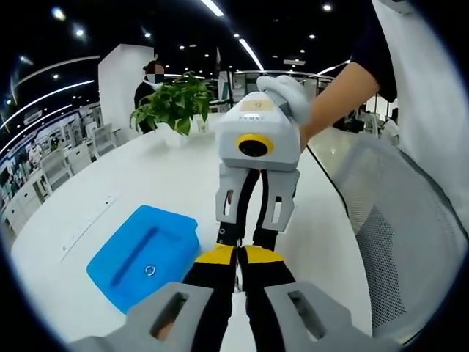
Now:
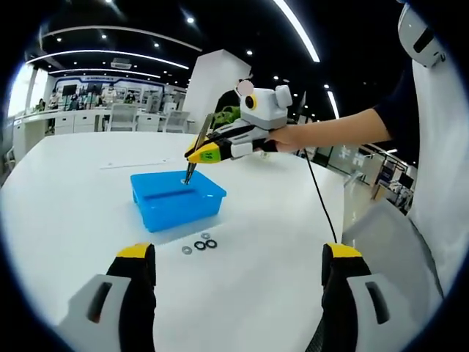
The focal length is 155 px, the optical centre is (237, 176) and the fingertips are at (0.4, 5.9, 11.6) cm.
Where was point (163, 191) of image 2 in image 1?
[125, 259]
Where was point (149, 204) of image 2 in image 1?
[120, 287]
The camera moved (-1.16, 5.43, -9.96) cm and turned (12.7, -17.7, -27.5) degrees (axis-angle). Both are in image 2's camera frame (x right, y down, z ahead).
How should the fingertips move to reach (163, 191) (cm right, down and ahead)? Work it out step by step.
Same point in image 1: (125, 259)
Lens distortion: significant, but it mostly cancels in the depth
Without the rotation = (125, 259) rotated by (-12.7, 17.7, 27.5) degrees = (149, 238)
Parallax in y = 238 - 191 = 47 px
Pixels from centre = 238 - 176 = 62 px
Depth = (focal length × move down - pixels from centre × move ahead) / parallax = (155 × 5.43 - 62 × (-9.96)) / 47 = (841.65 - (-617.52)) / 47 = 1459.17 / 47 = 31.0 cm
Right of the camera ≈ -16.0 cm
Down from the camera ≈ 3.4 cm
Offset = (right, down, depth) - fingertips = (-16.0, 3.4, 31.0) - (0.4, 5.9, 11.6) = (-16.4, -2.5, 19.4) cm
Would closing now pinch that exact spot? no
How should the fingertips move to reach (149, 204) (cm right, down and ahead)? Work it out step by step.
Same point in image 1: (120, 287)
Lens distortion: too large to triangulate
Estimated depth ≈ 27.0 cm
Right of the camera ≈ -17.5 cm
Down from the camera ≈ 5.5 cm
Offset = (right, down, depth) - fingertips = (-17.5, 5.5, 27.0) - (0.4, 5.9, 11.6) = (-17.9, -0.4, 15.4) cm
Would closing now pinch that exact spot? no
